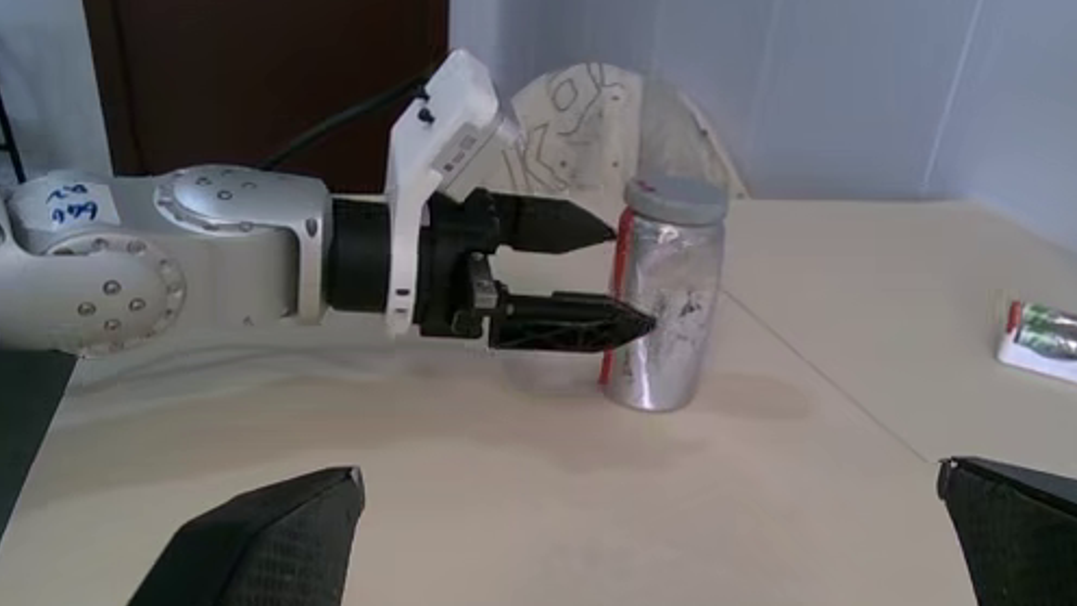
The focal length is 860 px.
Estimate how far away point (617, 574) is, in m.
0.324
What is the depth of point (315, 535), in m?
0.086
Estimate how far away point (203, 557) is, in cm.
7.2
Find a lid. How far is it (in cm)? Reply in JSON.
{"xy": [682, 200], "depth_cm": 37.5}
